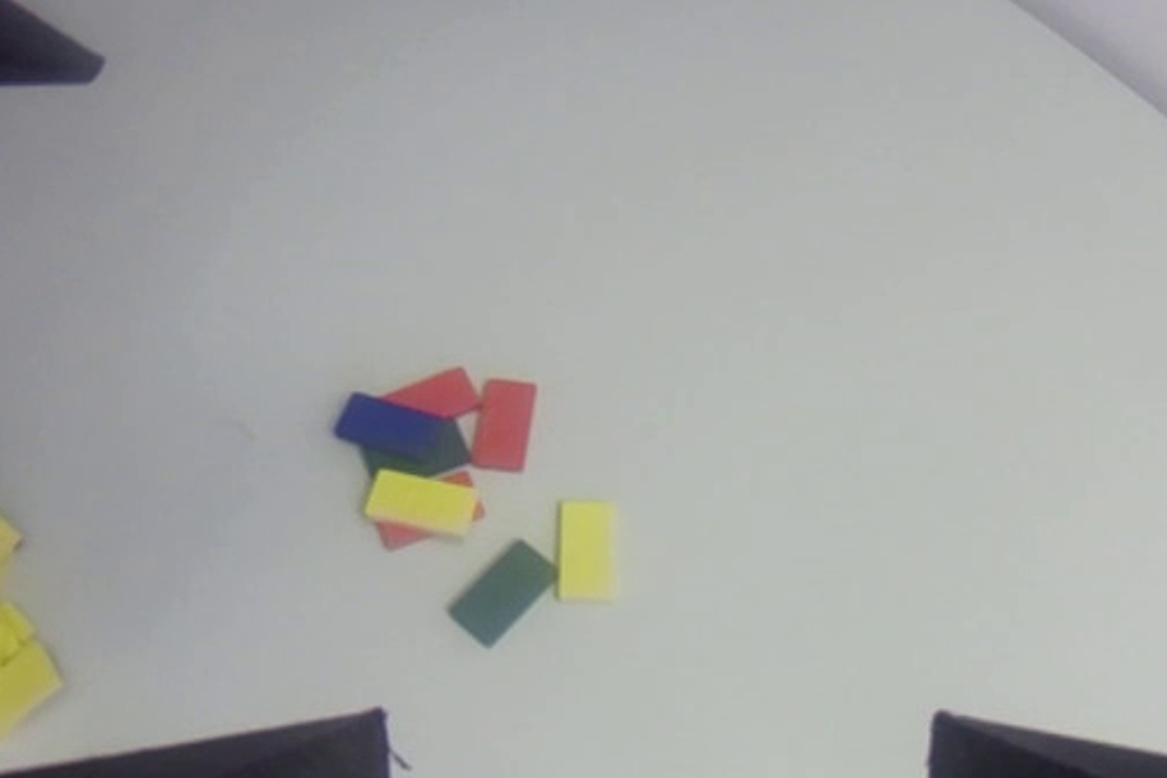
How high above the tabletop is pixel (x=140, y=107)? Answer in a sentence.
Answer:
Its height is 0.000 m.
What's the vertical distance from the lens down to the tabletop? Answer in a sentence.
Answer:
The camera is at 0.388 m.
